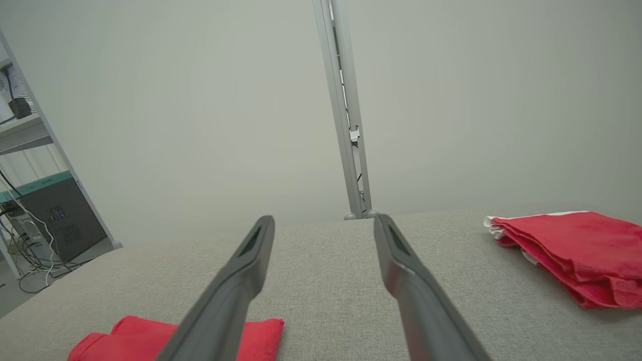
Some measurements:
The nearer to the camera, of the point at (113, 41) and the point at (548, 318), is the point at (548, 318).
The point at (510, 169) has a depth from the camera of sixty-five centimetres.
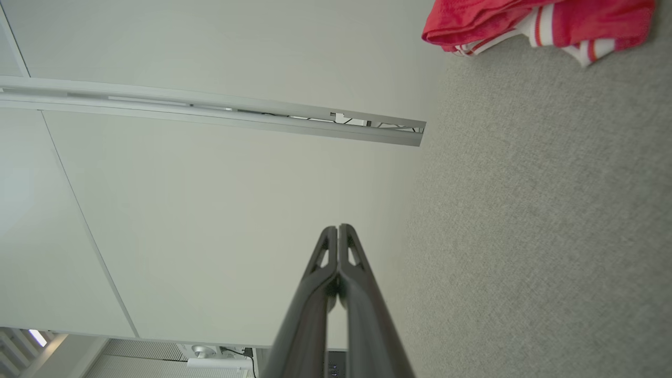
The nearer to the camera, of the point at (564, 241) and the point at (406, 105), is the point at (564, 241).
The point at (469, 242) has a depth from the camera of twenty-three centimetres.
